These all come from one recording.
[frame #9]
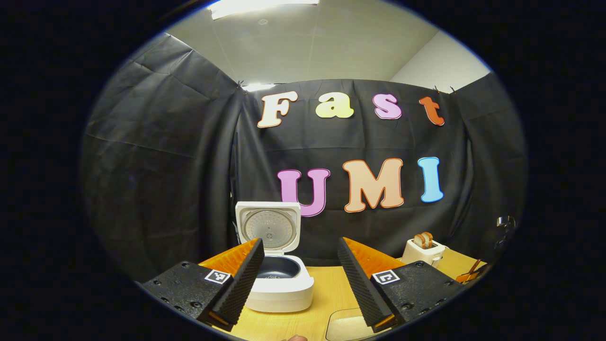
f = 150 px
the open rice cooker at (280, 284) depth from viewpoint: 12.2 in
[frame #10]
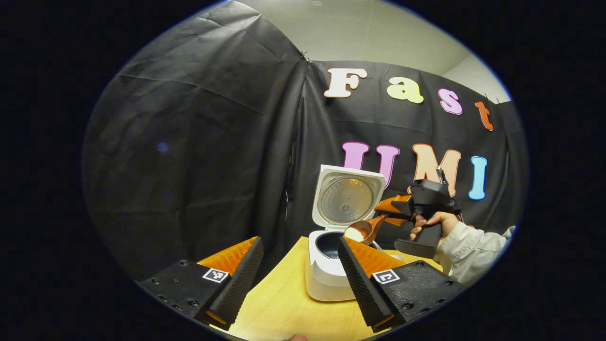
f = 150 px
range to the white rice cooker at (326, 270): 10.9 in
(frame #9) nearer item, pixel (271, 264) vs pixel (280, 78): pixel (271, 264)
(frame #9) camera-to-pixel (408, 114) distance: 26.8 in
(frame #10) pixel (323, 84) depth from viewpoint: 34.3 in
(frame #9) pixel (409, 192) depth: 25.4 in
